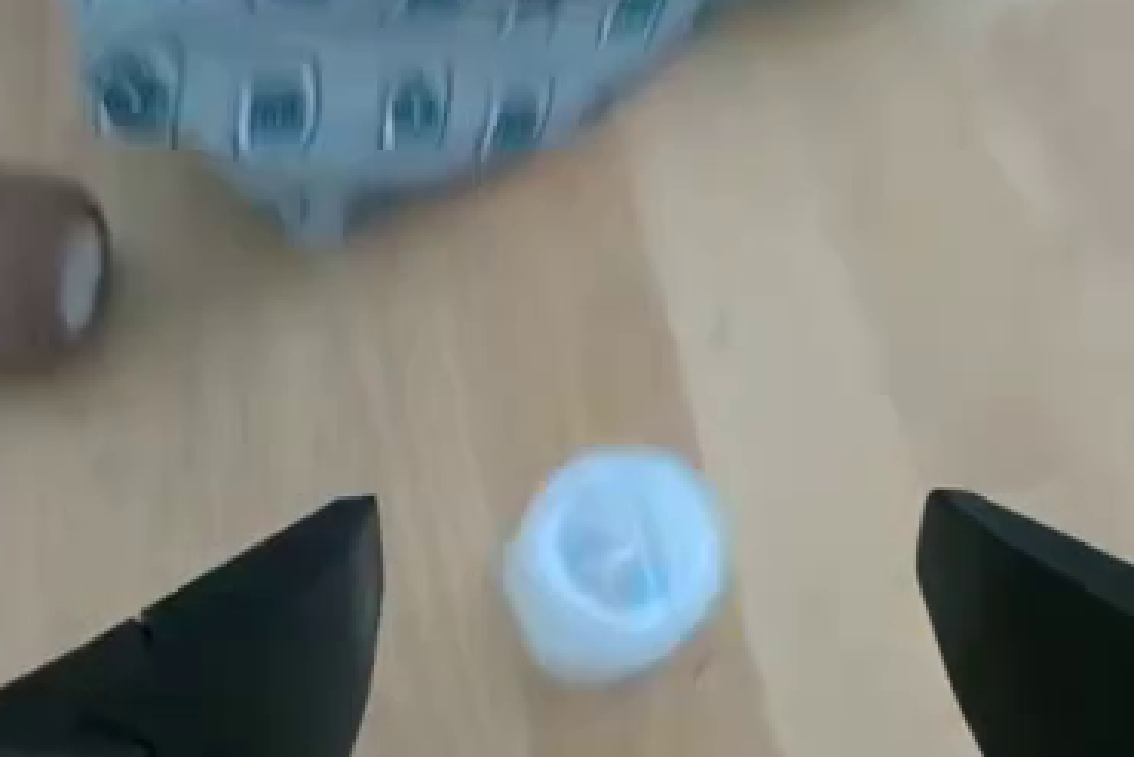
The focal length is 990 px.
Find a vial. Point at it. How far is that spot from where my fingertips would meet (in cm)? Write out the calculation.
Where the fingertips would meet: pixel (644, 530), depth ~ 10.9 cm
Vial: pixel (614, 562), depth ~ 20.5 cm
Ahead = object depth - fingertip depth = 20.5 - 10.9 = 9.6 cm
Right of the fingertips ~ 0.3 cm
Down from the fingertips ~ 2.3 cm
Straight-line distance = sqrt(ahead**2 + right**2 + down**2) = sqrt(9.6**2 + 0.3**2 + 2.3**2) = 9.9 cm
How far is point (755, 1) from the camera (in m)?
0.28
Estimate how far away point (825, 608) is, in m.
0.21
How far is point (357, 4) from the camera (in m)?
0.20
